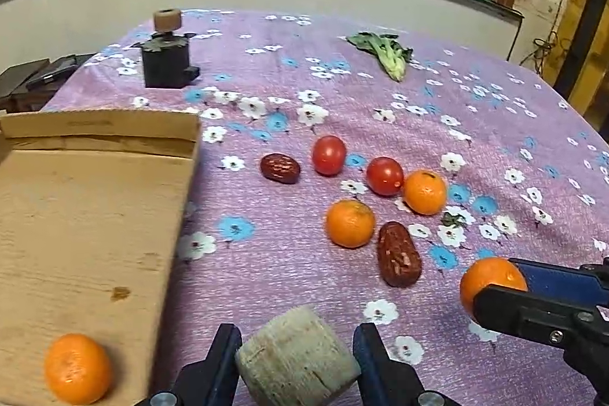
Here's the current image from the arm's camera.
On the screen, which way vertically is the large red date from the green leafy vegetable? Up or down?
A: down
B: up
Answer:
A: down
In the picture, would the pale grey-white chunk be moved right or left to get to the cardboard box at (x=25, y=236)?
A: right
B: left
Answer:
B: left
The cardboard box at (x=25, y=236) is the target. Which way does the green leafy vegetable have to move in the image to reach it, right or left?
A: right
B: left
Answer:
B: left
